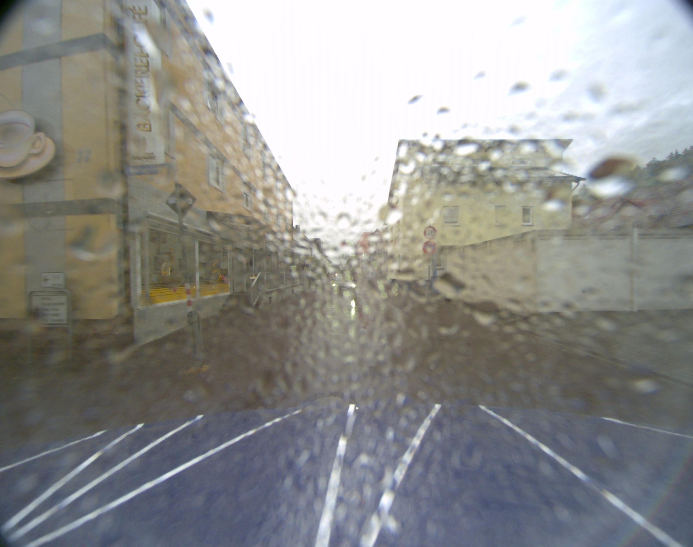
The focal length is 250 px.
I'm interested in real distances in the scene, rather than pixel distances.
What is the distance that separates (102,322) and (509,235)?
1925 cm

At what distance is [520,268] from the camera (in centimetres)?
766

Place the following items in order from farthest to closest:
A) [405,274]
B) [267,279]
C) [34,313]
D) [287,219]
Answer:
1. [287,219]
2. [405,274]
3. [267,279]
4. [34,313]

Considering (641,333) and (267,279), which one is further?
(267,279)

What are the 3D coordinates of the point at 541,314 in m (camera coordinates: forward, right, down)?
(7.09, 5.59, 1.17)

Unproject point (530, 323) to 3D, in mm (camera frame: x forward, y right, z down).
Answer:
(7004, 5219, 1405)

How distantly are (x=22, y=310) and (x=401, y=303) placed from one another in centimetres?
1262

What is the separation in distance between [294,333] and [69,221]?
540cm

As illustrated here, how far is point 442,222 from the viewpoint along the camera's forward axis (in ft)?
53.0

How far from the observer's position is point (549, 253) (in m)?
7.08

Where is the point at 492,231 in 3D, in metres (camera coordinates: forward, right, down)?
(16.16, 9.45, -2.72)

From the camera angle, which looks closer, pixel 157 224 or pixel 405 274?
pixel 157 224

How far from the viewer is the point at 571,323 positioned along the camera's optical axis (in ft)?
22.8

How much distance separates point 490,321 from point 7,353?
42.9 ft

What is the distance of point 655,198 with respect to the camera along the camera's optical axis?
80.2ft

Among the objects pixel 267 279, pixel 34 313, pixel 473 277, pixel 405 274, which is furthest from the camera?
pixel 405 274

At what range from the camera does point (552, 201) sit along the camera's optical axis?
16.1 m

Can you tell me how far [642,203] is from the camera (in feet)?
76.4

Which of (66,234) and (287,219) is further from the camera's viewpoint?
(287,219)

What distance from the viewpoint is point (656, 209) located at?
22465 millimetres

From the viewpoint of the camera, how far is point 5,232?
18.7ft

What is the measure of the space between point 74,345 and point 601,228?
4224 centimetres

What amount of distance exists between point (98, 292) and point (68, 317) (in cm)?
76
